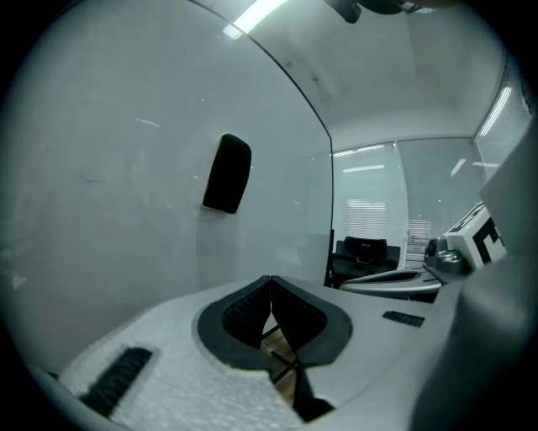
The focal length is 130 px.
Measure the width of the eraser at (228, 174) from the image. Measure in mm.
52 millimeters
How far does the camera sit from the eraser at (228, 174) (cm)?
15.5 centimeters
